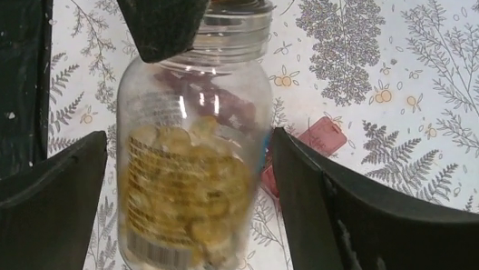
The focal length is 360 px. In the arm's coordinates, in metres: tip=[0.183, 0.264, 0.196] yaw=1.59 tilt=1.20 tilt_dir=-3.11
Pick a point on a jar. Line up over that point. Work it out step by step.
Jar: pixel (195, 109)
Spot straight below the gripper: (189, 138)
Offset right in the image ≈ 0.003 m
Offset up in the image ≈ -0.003 m
Image right, in the arm's axes = (cos(yaw), sin(yaw)) = (cos(1.59), sin(1.59)) = (-0.019, 1.000)
Image up, in the arm's axes = (-sin(yaw), cos(yaw)) = (-1.000, -0.019)
Move = offset right × image right + offset up × image up = 0.003 × (-0.019, 1.000) + (-0.003) × (-1.000, -0.019) = (0.003, 0.003) m
Target = tip + move = (0.183, 0.264) + (0.003, 0.003) = (0.186, 0.267) m
Distance to move = √(0.003² + 0.003²) = 0.004 m
Lined up before moving (within 0.02 m)? 0.004 < 0.02, so yes
